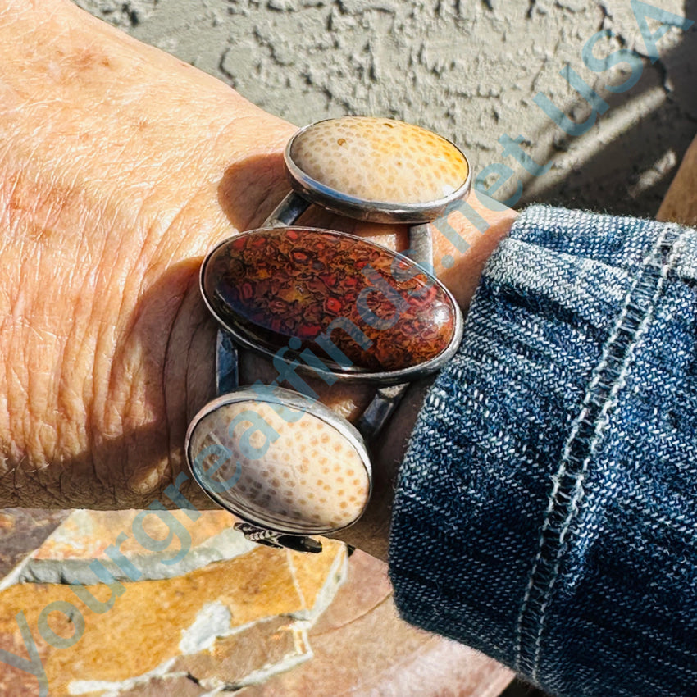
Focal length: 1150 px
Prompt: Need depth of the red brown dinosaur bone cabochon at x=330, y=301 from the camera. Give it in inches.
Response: Depth: 5.9 in.

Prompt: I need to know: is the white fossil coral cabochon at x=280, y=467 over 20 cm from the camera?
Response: no

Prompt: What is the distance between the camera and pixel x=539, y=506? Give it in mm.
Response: Somewhere near 142 mm.

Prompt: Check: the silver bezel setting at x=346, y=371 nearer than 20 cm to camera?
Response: yes

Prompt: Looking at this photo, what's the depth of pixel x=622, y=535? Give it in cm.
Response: That's 13.9 cm.

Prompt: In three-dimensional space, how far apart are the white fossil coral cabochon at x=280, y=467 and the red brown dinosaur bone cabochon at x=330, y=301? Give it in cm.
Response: Best guess: 2.3 cm.

